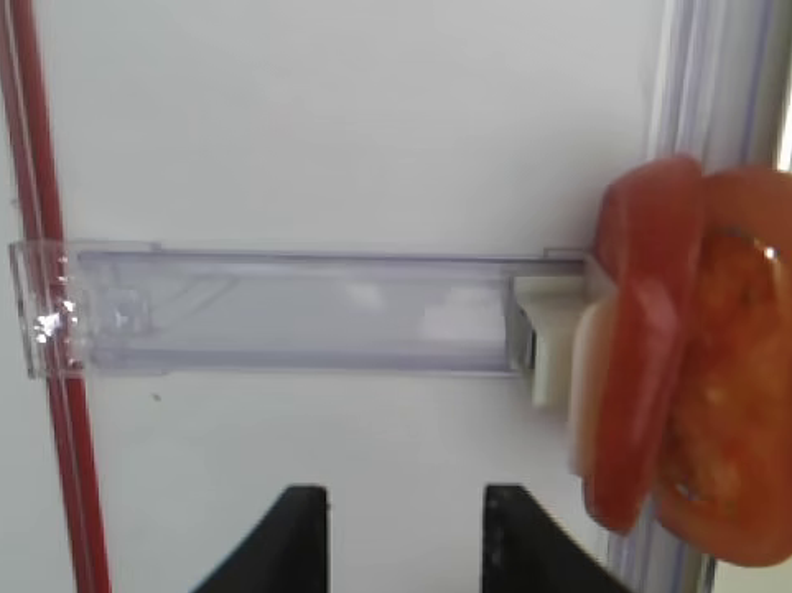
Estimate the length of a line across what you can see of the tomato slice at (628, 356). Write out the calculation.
Physical size: about 7.7 cm
Opposite edges: (601, 523), (661, 161)
Size in the image = sqrt((661 - 601)^2 + (523 - 161)^2) = 367 px
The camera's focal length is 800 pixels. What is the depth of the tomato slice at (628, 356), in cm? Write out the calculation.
Distance = focal length * physical size / size in the image = 800 * 7.7 / 367 = 16.8 cm
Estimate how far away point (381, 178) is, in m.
0.211
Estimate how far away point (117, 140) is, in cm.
21.0
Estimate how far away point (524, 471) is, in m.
0.239
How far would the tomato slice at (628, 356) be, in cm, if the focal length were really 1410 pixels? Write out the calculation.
Distance = focal length * physical size / size in the image = 1410 * 7.7 / 367 = 29.6 cm
